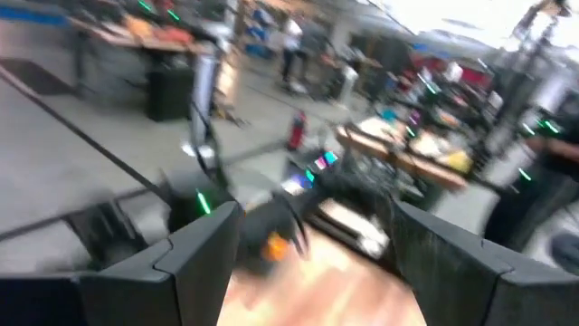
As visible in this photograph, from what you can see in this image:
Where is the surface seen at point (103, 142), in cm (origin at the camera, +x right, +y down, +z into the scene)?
(-173.8, -21.3, 268.4)

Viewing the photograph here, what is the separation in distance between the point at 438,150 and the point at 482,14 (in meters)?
2.713

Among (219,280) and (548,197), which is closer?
(219,280)

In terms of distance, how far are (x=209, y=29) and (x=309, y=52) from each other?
2.079 metres

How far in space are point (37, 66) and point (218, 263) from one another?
4.764 m

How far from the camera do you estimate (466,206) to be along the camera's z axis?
3002 mm

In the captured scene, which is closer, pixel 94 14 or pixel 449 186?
pixel 449 186

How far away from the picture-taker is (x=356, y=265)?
764 mm

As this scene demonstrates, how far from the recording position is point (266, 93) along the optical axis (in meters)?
5.443

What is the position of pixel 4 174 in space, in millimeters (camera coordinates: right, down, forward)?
(-1983, 59, 2000)

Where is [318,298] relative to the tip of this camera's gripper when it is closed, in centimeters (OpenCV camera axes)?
(4.9, 26.9, 52.4)

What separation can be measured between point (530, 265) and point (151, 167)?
2792 mm

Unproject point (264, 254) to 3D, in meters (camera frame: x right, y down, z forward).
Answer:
(-0.059, 0.193, 0.641)

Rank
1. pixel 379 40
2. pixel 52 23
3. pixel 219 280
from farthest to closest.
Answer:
pixel 379 40, pixel 52 23, pixel 219 280

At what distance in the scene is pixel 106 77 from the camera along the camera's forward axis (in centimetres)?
329.9

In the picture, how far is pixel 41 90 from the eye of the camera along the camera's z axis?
10.385 ft

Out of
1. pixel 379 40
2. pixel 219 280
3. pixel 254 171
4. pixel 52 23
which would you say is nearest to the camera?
pixel 219 280

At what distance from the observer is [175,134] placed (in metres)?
3.227

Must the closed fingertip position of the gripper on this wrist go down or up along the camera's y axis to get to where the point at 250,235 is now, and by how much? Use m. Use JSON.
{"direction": "down", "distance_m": 0.144}

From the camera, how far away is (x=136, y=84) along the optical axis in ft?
11.474

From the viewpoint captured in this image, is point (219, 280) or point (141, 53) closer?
point (219, 280)

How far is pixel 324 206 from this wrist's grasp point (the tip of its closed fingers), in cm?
86.6

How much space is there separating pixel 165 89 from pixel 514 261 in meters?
3.472

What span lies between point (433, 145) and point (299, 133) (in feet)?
6.388

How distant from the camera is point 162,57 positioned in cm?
334.0

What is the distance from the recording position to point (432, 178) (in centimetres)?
172.7

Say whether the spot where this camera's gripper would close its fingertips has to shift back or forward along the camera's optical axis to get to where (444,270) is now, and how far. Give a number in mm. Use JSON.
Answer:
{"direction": "back", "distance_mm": 35}
